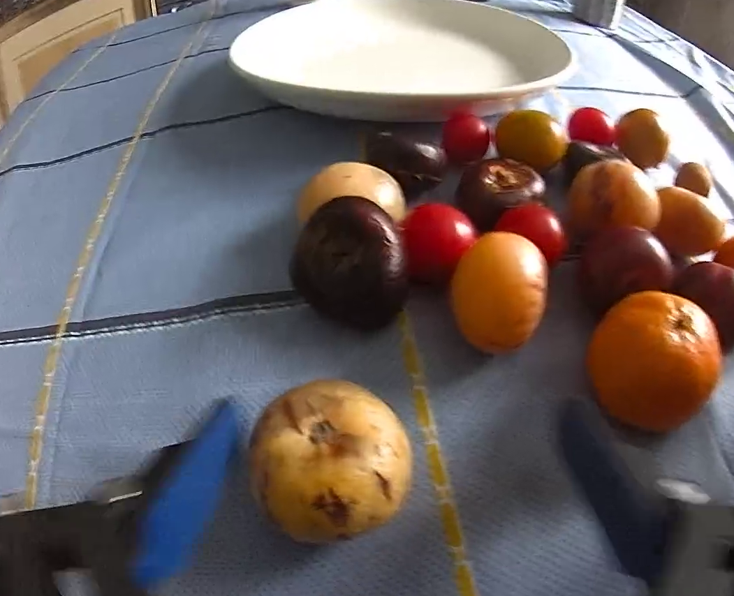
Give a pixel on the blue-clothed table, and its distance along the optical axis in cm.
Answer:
(111, 219), 21.0 cm

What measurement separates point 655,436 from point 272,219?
18.7 cm

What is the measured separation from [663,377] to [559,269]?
78 mm

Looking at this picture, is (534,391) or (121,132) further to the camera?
(121,132)

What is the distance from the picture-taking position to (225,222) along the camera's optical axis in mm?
201

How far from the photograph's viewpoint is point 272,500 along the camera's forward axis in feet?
0.293

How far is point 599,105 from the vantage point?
272 mm

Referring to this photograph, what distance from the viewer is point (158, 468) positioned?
0.080 m

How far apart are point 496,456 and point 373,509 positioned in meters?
0.053

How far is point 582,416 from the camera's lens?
3.48 inches

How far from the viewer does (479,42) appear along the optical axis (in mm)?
325

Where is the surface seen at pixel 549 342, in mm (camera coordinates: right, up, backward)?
(68, -17, -150)

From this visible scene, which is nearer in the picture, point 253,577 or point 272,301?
point 253,577

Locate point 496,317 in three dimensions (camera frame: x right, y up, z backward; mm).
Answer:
(40, -6, -128)

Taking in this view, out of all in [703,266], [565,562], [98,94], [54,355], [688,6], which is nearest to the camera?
[565,562]

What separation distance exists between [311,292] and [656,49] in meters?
0.552

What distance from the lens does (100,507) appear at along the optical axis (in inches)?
2.59

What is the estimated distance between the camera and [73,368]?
0.500 feet

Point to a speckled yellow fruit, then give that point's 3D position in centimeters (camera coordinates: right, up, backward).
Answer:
(330, 460), at (-0.8, -3.6, -8.9)
